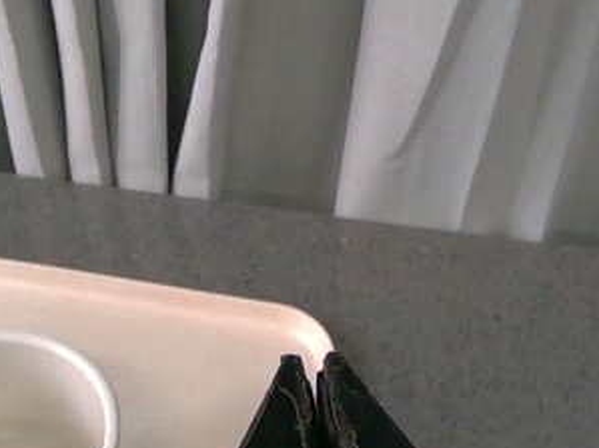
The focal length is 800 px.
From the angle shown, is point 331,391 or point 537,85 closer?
point 331,391

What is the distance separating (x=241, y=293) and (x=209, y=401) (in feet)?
0.26

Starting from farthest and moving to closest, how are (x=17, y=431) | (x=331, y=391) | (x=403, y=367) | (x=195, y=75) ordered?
1. (x=195, y=75)
2. (x=403, y=367)
3. (x=17, y=431)
4. (x=331, y=391)

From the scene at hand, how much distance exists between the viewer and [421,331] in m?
0.43

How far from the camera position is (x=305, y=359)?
40.4 cm

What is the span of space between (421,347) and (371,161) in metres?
0.11

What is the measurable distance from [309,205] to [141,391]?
0.18 metres

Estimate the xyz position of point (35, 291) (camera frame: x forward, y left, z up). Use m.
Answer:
(0.437, 0.147, -0.037)

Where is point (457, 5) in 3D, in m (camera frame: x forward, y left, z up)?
(0.377, -0.074, 0.103)

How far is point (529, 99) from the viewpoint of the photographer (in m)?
0.42

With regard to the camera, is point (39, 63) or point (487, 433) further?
point (39, 63)

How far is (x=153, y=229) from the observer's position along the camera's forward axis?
490mm

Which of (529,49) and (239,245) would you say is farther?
(239,245)

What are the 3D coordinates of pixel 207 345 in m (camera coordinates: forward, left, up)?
(0.411, 0.048, -0.062)

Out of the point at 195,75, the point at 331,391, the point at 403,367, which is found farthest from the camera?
the point at 195,75

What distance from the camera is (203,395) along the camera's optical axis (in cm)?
38.5

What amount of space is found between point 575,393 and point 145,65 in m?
0.29

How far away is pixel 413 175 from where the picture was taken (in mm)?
467

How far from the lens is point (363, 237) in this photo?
49.0 cm

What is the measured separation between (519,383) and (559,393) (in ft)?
0.06

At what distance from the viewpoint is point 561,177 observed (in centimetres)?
45.8

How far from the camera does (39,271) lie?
43.5cm
